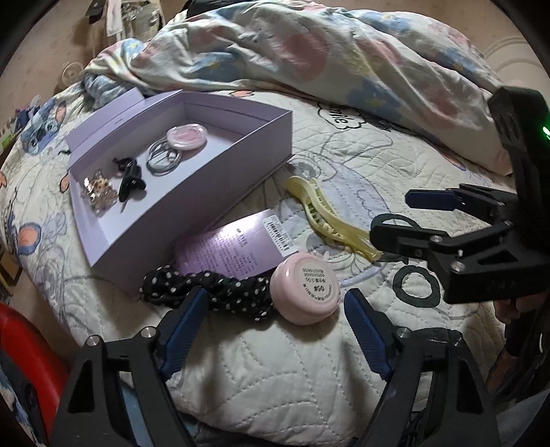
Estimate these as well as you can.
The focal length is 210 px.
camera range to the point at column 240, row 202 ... 0.200 meters.
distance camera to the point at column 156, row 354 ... 0.061 meters.
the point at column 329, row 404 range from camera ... 0.100 meters.
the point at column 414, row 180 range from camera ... 0.247 meters.
